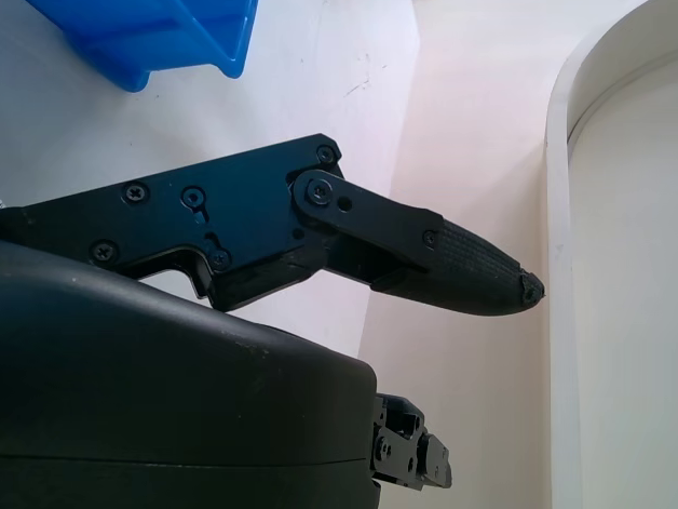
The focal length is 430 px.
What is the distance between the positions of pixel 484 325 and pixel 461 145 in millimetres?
290

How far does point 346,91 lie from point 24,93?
0.358 metres

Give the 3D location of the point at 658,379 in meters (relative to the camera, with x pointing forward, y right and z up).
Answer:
(0.450, 0.348, -0.137)

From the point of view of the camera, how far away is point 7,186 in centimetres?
18.6

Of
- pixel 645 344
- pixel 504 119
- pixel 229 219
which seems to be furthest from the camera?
pixel 504 119

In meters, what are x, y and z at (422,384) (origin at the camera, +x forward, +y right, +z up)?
(0.532, 0.106, -0.164)

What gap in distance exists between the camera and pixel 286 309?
402mm

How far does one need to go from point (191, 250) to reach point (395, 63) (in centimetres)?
64.8

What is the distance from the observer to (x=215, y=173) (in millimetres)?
84

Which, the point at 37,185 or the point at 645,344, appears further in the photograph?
the point at 645,344

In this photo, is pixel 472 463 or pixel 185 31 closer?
pixel 185 31

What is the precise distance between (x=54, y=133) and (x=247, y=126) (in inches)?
5.95

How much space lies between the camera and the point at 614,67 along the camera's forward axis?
0.570 m

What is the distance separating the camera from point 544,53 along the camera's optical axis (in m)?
0.686

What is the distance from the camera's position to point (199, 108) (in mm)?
285

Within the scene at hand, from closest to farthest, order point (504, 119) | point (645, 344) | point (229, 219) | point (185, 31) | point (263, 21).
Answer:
point (229, 219)
point (185, 31)
point (263, 21)
point (645, 344)
point (504, 119)

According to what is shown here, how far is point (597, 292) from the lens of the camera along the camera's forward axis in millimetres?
510

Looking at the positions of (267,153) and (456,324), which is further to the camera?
(456,324)

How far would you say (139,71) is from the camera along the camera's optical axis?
0.216m

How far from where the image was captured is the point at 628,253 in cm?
51.6

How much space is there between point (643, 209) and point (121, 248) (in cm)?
62.9

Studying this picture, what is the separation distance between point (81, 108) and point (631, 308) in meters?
0.564

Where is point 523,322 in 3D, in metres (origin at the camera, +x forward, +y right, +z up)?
(0.522, 0.229, -0.085)
